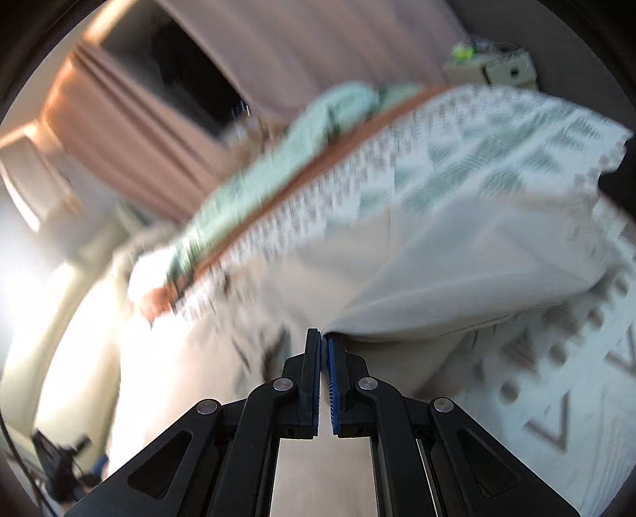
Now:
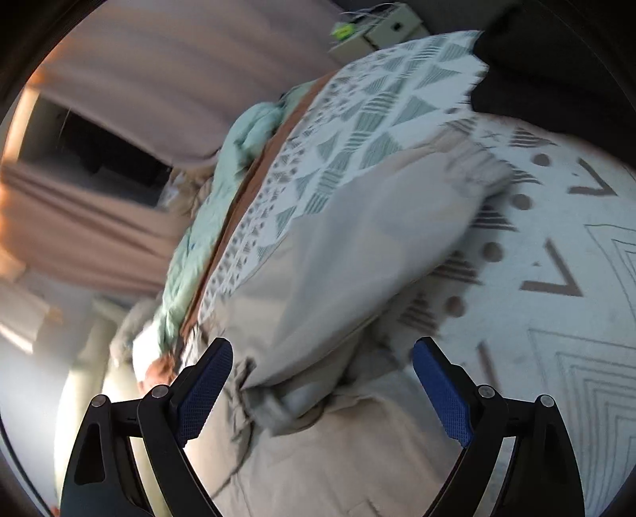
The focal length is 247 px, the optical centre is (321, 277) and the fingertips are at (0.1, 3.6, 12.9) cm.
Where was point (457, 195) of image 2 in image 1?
[583, 258]
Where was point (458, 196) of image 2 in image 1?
[584, 259]
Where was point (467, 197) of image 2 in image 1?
[595, 264]
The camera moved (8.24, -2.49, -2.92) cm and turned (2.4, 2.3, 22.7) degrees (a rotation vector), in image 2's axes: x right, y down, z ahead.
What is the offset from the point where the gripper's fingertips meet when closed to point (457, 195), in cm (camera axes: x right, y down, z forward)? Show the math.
In image 1: (583, 258)
Lens distortion: too large to triangulate
Estimated depth ≈ 14.2 cm
Right of the camera ≈ 9.2 cm
Down from the camera ≈ -5.5 cm
Offset = (right, down, depth) − fingertips = (9.2, -5.5, 14.2) − (0.1, 3.6, 12.9) = (9.1, -9.1, 1.3) cm
Is that point where the fingertips would close? no
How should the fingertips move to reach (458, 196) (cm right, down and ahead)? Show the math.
In image 1: (584, 259)
Lens distortion: too large to triangulate
Estimated depth ≈ 14.1 cm
Right of the camera ≈ 9.2 cm
Down from the camera ≈ -5.4 cm
Offset = (right, down, depth) − fingertips = (9.2, -5.4, 14.1) − (0.1, 3.6, 12.9) = (9.1, -9.0, 1.2) cm
Is that point where the fingertips would close? no
